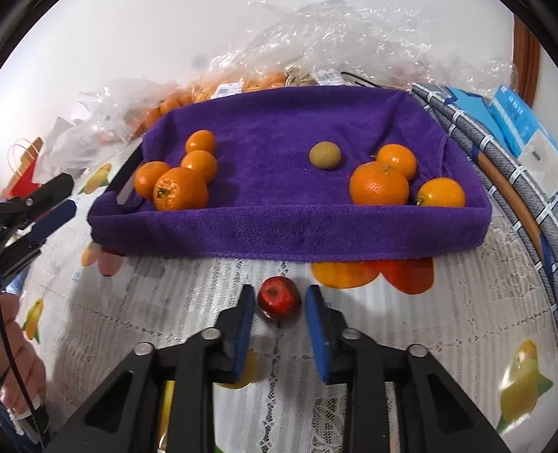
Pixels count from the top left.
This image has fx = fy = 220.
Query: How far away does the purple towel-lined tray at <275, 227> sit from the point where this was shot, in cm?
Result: roughly 12.2 cm
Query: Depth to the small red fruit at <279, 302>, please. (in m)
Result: roughly 0.109 m
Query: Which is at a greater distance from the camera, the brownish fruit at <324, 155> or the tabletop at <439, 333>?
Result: the brownish fruit
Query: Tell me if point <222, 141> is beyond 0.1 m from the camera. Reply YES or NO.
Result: YES
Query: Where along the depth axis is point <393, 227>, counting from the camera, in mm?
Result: roughly 112 mm
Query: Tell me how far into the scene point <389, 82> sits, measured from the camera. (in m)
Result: roughly 0.244 m
